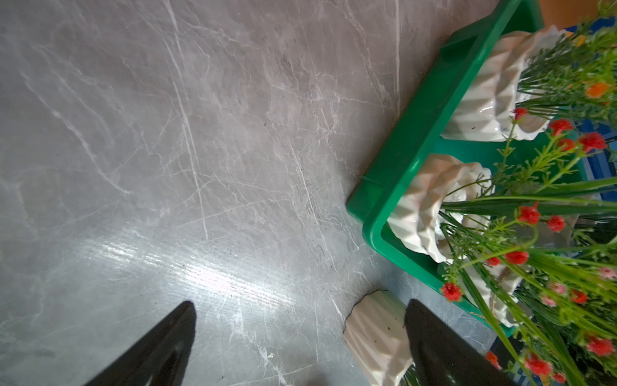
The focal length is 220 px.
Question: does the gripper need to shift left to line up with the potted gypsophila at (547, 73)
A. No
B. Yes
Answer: A.

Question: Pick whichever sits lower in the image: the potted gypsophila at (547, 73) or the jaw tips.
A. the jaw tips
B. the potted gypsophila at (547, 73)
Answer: A.

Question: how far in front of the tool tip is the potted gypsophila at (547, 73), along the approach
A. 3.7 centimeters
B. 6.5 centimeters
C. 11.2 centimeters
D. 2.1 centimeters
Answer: C.

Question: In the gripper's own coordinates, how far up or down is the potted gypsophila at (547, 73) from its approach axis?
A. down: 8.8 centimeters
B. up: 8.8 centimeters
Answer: B.

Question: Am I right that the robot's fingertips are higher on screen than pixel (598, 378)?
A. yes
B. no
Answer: A.

